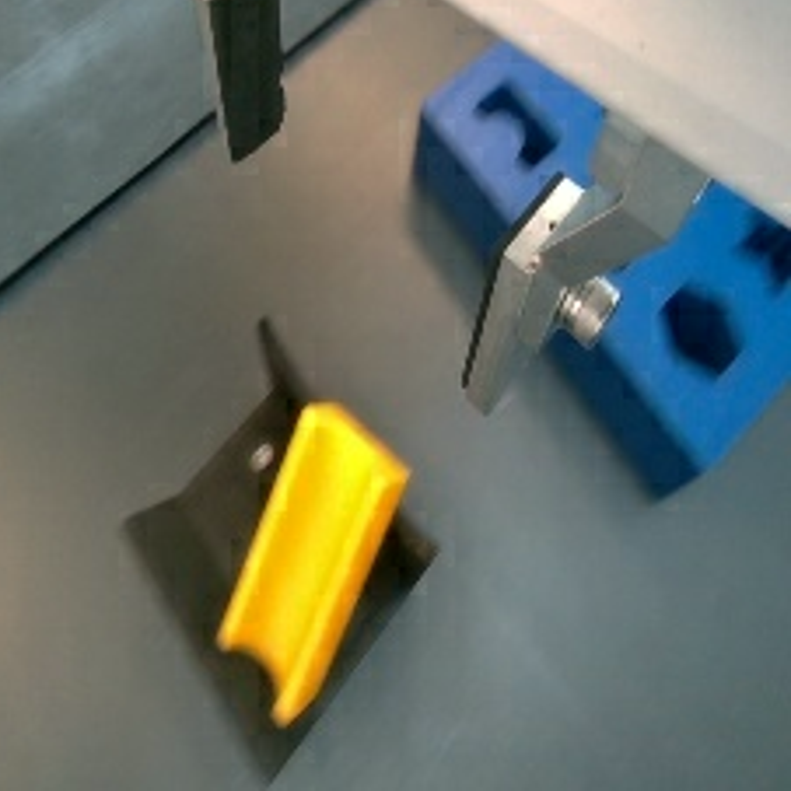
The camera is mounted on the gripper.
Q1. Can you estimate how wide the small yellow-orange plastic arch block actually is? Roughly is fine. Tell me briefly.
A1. Probably around 0.05 m.

